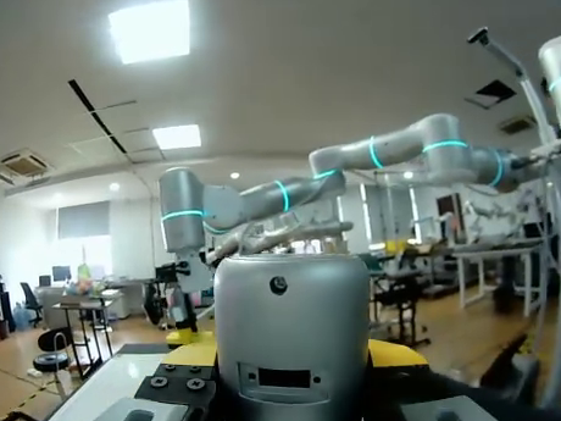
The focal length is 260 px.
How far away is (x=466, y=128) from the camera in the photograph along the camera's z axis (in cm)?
320.0

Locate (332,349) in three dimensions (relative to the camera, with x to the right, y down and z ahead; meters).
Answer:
(0.014, 0.039, 0.064)

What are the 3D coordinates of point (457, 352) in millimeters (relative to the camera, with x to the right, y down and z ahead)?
(1421, 1121, 1482)

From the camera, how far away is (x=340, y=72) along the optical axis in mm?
2231

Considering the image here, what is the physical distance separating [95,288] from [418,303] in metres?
3.941

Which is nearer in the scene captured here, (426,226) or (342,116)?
(342,116)

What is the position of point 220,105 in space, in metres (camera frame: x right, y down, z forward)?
(-0.676, -1.165, 2.646)

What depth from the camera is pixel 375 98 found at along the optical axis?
2662 millimetres

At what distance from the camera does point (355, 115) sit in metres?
3.071

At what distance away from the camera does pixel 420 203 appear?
15.393 feet

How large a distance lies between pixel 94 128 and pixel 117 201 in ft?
7.560

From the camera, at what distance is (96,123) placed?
233.2 cm

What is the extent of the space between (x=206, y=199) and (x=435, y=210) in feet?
17.465

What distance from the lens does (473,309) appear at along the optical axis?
7.567ft

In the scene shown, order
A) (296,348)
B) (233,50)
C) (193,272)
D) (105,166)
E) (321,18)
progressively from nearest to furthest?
(296,348) < (193,272) < (321,18) < (233,50) < (105,166)

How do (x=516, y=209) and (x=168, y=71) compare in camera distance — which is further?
(x=516, y=209)

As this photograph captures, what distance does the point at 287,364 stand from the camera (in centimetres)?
6.4

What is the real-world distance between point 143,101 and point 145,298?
3.004m

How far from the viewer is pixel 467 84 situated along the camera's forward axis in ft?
7.010

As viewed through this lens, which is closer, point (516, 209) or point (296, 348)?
point (296, 348)

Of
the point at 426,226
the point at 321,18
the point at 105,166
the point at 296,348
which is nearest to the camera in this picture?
the point at 296,348

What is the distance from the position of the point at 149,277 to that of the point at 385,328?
404.8 cm

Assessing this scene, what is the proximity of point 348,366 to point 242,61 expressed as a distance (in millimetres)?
2395
